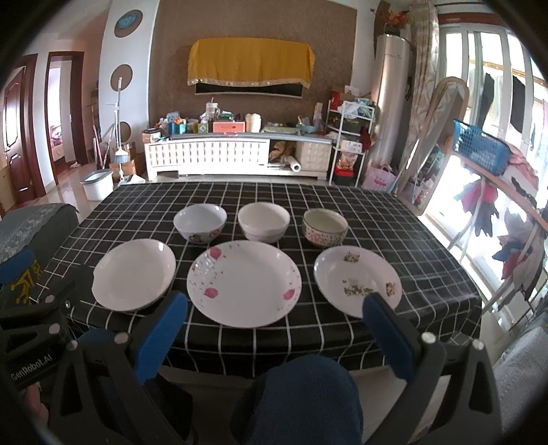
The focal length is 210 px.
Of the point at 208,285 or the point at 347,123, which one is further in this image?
the point at 347,123

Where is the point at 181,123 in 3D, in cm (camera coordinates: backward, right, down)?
(-154.2, -83.0, -95.9)

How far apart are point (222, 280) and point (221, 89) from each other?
1968mm

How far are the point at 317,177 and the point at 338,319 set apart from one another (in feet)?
6.178

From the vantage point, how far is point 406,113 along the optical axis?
1.587 meters

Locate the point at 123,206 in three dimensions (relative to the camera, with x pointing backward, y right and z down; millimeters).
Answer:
(-547, -492, -81)

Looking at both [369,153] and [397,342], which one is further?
[369,153]

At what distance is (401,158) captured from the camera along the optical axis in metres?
1.848

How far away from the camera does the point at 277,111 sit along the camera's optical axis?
6.106 feet

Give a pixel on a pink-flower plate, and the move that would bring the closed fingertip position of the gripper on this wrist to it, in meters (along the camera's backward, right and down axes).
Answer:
(244, 282), offset (-0.235, -0.056, 0.054)

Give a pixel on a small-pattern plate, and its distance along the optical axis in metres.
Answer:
(356, 279), 0.391 metres

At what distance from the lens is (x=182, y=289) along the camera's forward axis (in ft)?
1.121

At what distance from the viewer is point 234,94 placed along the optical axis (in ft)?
5.598

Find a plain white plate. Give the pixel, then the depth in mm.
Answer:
(134, 274), 338 mm

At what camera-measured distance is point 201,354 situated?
26.7 cm

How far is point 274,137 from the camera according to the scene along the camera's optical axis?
1712mm

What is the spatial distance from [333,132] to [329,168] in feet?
1.200

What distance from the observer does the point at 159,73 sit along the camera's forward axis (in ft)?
4.695

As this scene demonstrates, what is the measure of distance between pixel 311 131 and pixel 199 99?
1.177m

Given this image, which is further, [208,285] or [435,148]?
[435,148]
